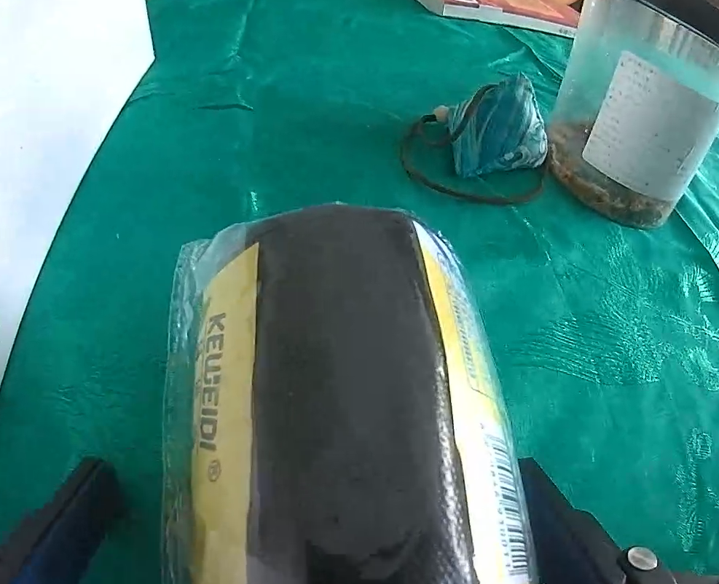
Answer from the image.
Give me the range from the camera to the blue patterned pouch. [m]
0.174 meters.
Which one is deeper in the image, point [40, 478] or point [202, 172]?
Point [202, 172].
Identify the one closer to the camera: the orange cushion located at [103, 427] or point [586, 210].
No orange cushion in this image.
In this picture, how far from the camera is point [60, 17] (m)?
0.133 meters.
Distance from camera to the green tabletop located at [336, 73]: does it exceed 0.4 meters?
No.
